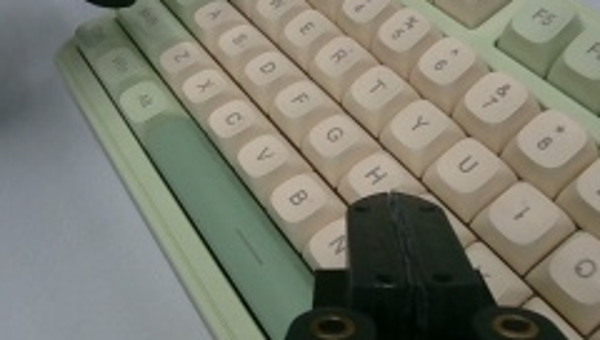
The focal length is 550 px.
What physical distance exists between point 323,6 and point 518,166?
0.296 feet

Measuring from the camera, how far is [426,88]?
15.5 centimetres

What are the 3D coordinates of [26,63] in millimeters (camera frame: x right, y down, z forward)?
(-127, -49, 267)

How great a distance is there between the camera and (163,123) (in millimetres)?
179

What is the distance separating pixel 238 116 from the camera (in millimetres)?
170

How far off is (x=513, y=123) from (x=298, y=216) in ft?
0.200

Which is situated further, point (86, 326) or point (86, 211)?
point (86, 211)

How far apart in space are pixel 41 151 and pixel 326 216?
0.143 metres

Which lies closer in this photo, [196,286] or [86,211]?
[196,286]

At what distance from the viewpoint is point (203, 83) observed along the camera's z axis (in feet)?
0.599

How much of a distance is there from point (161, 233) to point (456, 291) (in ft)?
0.364

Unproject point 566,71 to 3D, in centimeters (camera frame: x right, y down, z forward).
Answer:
(7.1, -2.6, 14.1)

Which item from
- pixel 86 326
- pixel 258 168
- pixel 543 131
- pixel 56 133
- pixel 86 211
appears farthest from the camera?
pixel 56 133

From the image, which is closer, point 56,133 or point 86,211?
point 86,211

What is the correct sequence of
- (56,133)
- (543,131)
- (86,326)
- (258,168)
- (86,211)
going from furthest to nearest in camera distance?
(56,133)
(86,211)
(86,326)
(258,168)
(543,131)

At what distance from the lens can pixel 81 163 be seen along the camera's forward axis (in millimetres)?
219

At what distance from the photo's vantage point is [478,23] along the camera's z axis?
0.166 meters

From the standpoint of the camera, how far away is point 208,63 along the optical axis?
190 millimetres

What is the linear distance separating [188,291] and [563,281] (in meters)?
0.097

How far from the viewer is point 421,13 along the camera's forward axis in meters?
0.166

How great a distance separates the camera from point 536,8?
5.94 inches

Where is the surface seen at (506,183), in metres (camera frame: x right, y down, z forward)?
(0.051, 0.003, 0.132)

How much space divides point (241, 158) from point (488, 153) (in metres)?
0.069
